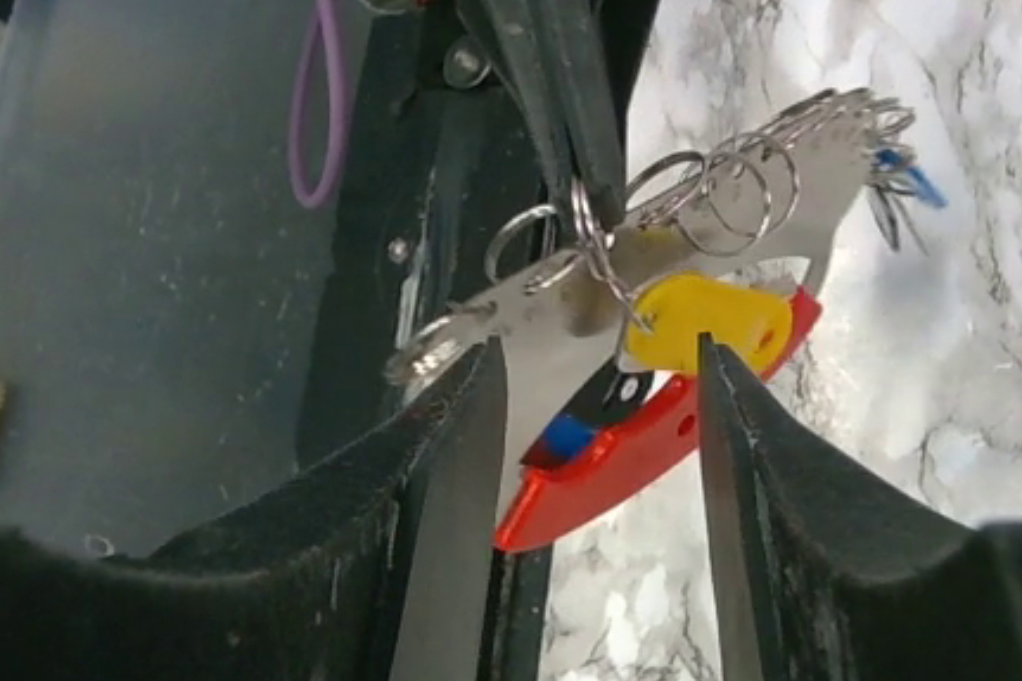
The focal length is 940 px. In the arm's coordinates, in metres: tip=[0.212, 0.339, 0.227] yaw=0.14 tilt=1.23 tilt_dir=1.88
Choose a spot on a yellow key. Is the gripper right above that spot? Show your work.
Yellow key: at (688, 307)
Going straight down, the gripper lands at: (884, 465)
Gap right in the picture ≈ -0.005 m
Gap up in the picture ≈ 0.021 m
Picture right, in the arm's axes = (cos(yaw), sin(yaw)) = (cos(0.14), sin(0.14)) = (0.990, 0.140)
Picture up, in the arm's axes = (-sin(yaw), cos(yaw)) = (-0.140, 0.990)
Move = gap right × picture right + gap up × picture up = -0.005 × (0.990, 0.140) + 0.021 × (-0.140, 0.990) = (-0.008, 0.020) m
Goal = tip + move = (0.212, 0.339) + (-0.008, 0.020) = (0.204, 0.359) m
Length of the move = √((-0.008)² + 0.020²) = 0.022 m
Lined up (within 0.02 m)? 0.022 ≥ 0.02, so no
